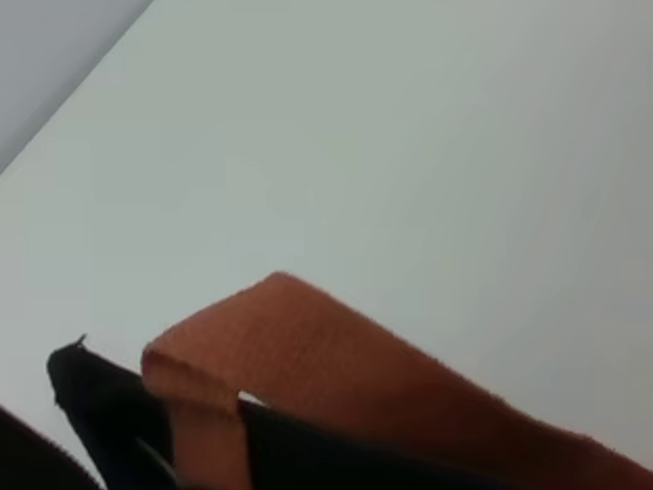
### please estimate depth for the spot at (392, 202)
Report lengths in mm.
566

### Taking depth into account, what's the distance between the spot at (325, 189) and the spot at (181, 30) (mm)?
210

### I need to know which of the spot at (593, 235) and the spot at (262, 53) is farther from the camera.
spot at (262, 53)

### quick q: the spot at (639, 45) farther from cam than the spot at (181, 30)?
No

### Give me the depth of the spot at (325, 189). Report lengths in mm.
594

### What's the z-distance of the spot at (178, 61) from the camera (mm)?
732

